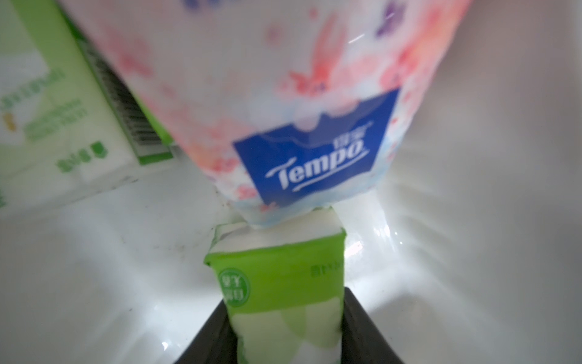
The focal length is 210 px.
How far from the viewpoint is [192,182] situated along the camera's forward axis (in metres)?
0.093

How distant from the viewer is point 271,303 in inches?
2.69

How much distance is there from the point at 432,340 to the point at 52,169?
16.1 centimetres

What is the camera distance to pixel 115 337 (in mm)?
97

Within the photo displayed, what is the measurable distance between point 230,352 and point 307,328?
1.14 inches

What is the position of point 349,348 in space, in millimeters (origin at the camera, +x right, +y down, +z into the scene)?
(20, 54, 73)

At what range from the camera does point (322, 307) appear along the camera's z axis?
71mm

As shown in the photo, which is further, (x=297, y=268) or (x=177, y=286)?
(x=177, y=286)

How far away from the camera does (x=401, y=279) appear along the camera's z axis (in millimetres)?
106

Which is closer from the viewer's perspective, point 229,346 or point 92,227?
point 229,346

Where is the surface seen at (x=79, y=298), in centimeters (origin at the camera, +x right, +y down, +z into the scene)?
(-9.3, 4.8, 9.0)

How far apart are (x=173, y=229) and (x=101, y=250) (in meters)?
0.036

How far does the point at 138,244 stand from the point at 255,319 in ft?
0.231

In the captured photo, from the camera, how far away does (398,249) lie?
101 mm

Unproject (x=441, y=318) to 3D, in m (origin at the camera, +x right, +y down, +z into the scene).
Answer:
(0.067, 0.057, 0.093)

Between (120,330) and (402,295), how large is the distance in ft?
0.464

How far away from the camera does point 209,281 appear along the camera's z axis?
105 millimetres

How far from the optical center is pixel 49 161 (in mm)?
61

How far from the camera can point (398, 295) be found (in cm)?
10.9

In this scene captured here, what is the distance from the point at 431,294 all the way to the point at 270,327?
0.076 m

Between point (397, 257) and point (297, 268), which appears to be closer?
point (297, 268)
